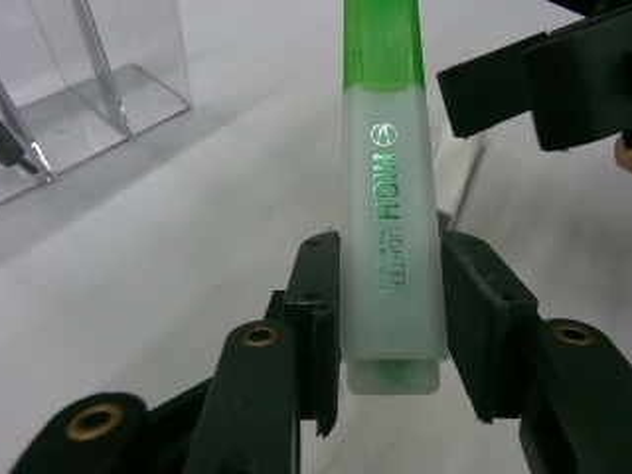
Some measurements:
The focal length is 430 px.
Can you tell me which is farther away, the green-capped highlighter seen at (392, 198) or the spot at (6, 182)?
The spot at (6, 182) is further.
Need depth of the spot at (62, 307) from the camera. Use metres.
Estimated at 0.176 m.
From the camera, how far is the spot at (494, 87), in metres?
About 0.142 m.
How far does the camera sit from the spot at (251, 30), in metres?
I'd say 0.314 m.
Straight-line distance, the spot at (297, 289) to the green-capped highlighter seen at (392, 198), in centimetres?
Looks like 2.9 cm.
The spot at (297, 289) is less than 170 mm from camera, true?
Yes.
